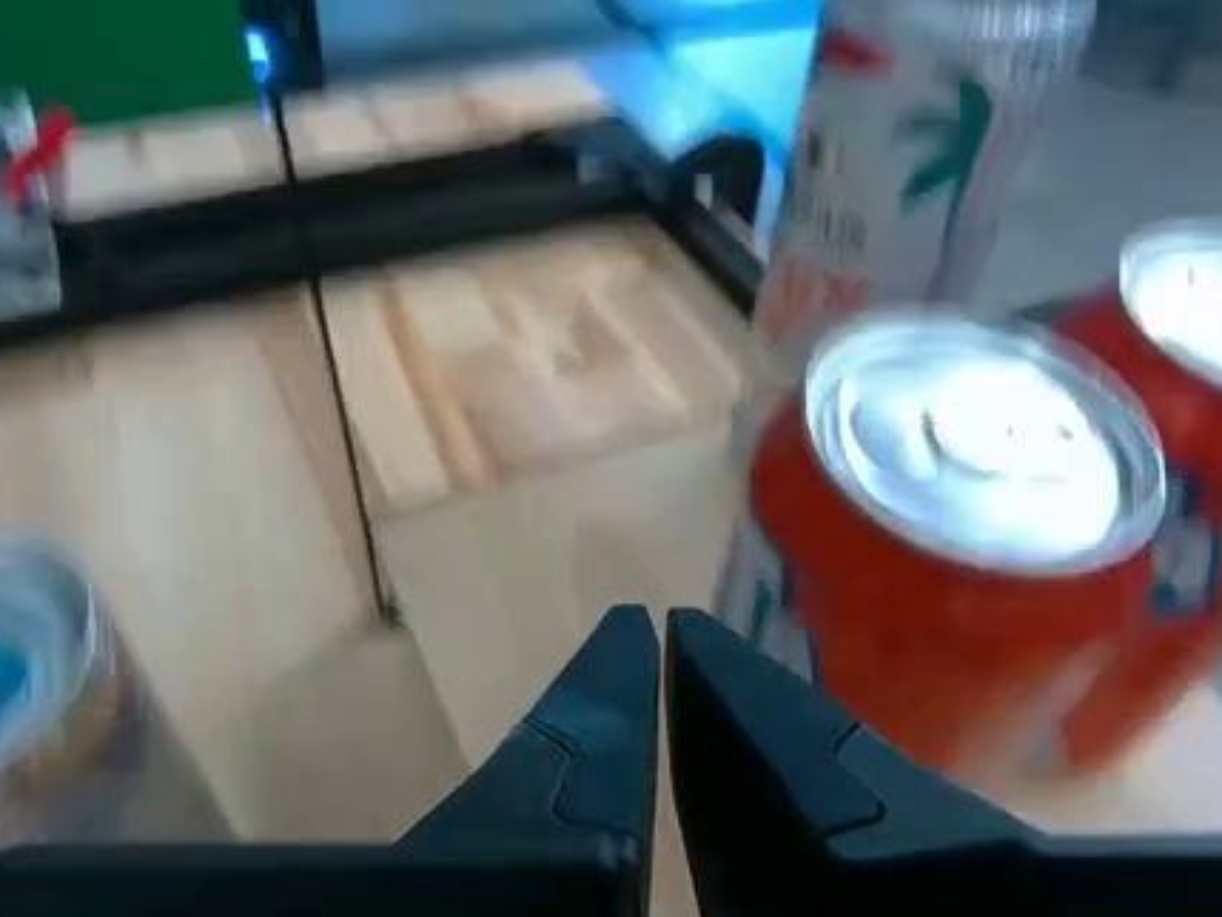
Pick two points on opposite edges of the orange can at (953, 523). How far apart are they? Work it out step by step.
Real size ≈ 5.7 cm
Endpoints: (787, 403), (1108, 635)
Apparent size = √((1108 - 787)² + (635 - 403)²) = 396 px
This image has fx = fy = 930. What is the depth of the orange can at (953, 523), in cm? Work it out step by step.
Depth = focal length · real size / apparent size = 930 · 5.7 / 396 = 13.4 cm
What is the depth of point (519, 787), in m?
0.06
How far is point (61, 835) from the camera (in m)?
0.15
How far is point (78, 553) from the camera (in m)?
0.33
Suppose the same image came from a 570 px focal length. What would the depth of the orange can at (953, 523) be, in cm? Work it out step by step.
Depth = focal length · real size / apparent size = 570 · 5.7 / 396 = 8.2 cm
